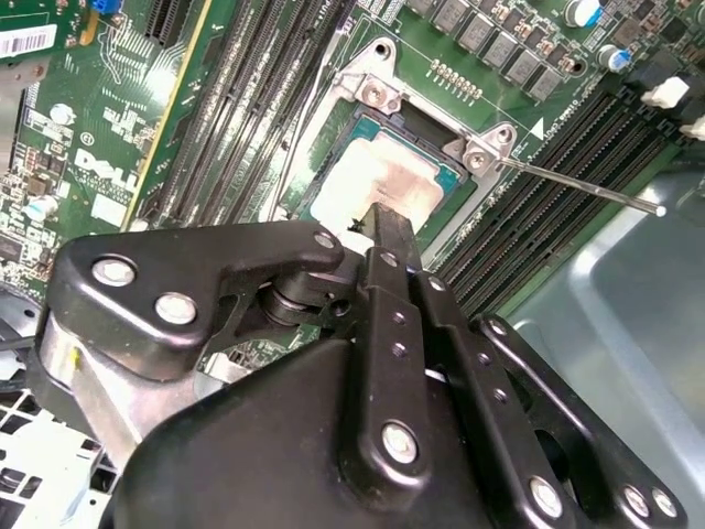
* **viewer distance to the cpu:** 16.9 centimeters.
